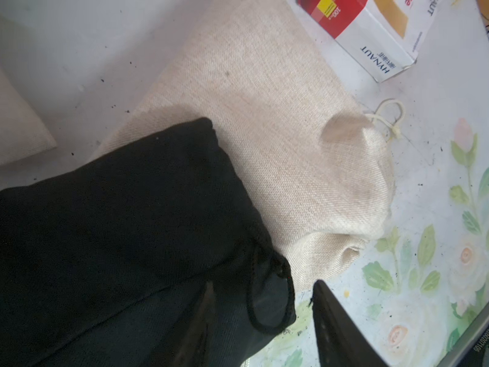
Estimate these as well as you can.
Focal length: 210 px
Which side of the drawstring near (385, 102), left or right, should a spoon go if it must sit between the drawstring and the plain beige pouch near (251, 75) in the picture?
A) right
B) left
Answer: B
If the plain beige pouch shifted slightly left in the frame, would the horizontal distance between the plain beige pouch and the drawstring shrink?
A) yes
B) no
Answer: B
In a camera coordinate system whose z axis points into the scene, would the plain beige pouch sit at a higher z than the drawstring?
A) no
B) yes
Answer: A
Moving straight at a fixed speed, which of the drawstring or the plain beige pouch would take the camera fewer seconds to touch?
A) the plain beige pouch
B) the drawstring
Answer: A
